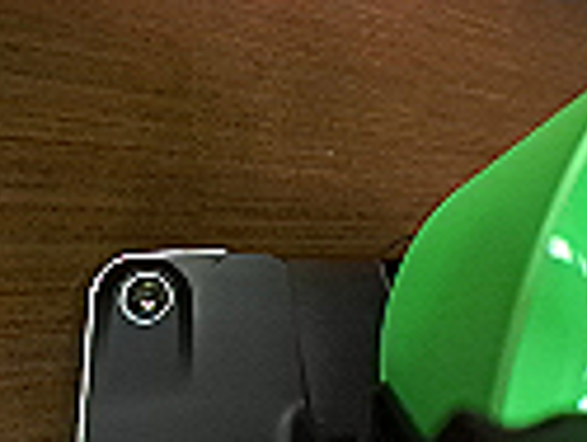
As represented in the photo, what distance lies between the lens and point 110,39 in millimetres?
846

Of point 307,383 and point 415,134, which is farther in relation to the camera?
point 415,134

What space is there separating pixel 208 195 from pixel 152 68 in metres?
0.28

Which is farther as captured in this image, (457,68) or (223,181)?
(457,68)

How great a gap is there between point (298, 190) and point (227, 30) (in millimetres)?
382

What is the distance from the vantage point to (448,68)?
3.764ft

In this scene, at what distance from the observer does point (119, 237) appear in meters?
0.77

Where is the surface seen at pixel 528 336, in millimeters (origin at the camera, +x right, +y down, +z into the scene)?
(93, 46, 162)

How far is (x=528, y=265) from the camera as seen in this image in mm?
95

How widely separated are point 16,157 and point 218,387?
1.801ft

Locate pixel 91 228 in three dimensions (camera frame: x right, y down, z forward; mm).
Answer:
(-346, 12, 759)

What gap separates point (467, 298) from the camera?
11.4 centimetres

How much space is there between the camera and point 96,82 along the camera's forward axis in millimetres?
819

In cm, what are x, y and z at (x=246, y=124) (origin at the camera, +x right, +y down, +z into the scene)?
(-9.7, -20.2, 90.3)

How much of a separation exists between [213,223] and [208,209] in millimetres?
29

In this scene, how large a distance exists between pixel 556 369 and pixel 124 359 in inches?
15.77

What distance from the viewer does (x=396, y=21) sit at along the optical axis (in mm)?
1107

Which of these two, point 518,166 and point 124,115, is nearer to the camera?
point 518,166

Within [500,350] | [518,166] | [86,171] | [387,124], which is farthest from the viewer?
[387,124]

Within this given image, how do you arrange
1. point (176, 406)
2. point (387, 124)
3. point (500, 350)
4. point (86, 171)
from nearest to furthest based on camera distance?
point (500, 350), point (176, 406), point (86, 171), point (387, 124)

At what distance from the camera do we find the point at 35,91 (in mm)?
778

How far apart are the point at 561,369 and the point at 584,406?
0.02 meters

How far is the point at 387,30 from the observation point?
109.0 centimetres
